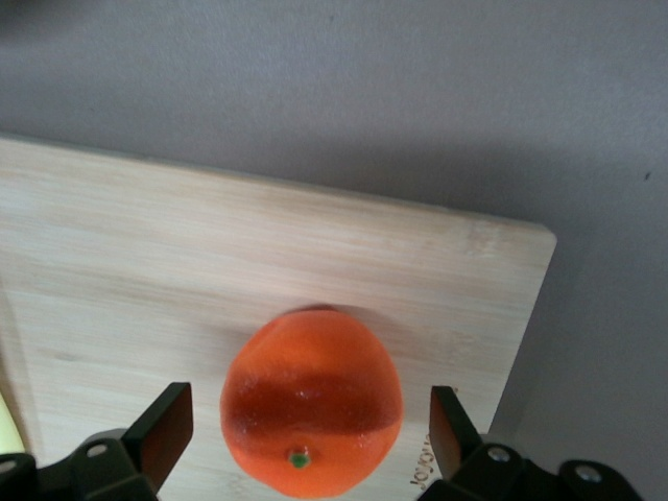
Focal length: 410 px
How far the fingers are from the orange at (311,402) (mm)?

About 21 mm.

